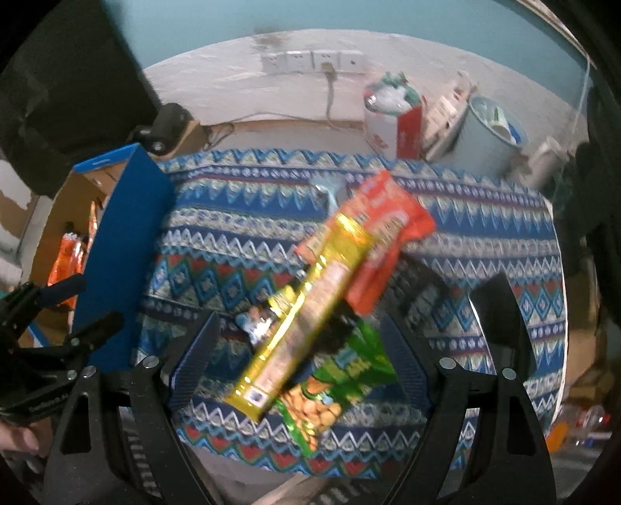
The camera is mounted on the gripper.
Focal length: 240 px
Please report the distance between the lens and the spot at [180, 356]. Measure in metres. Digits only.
0.074
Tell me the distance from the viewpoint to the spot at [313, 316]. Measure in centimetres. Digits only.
19.8
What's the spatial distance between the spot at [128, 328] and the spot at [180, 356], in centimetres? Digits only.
26.9
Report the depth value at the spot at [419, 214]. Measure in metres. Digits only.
0.233
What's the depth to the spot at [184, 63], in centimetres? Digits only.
60.1
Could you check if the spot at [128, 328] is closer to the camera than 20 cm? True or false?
False.
